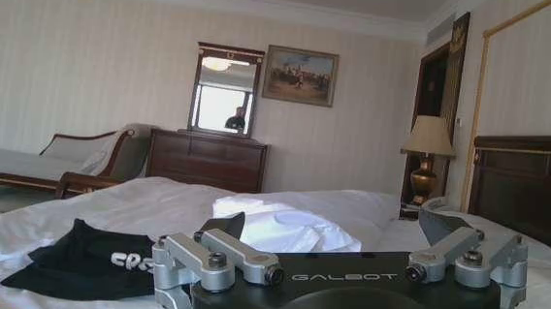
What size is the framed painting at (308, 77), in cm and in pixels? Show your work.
Actual size ≈ 76.4 cm
Edge pixels: (266, 71), (335, 81)
Size in the image = sqrt((335 - 266)^2 + (81 - 71)^2) = 70 px
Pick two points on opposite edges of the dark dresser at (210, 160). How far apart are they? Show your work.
Actual size ≈ 110.7 cm
Edge pixels: (150, 152), (263, 168)
Size in the image = sqrt((263 - 150)^2 + (168 - 152)^2) = 114 px
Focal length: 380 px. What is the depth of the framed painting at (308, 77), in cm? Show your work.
Distance = focal length * actual size / size in the image = 380 * 76.4 / 70 = 414.7 cm
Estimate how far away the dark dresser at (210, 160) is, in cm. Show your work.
Distance = focal length * actual size / size in the image = 380 * 110.7 / 114 = 369.0 cm
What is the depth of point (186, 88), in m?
4.14
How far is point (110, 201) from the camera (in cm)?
149.7
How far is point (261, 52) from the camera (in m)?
4.13
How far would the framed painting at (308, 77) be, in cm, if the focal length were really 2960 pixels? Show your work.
Distance = focal length * actual size / size in the image = 2960 * 76.4 / 70 = 3230.6 cm
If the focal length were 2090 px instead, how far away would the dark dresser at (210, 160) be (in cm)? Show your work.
Distance = focal length * actual size / size in the image = 2090 * 110.7 / 114 = 2029.5 cm
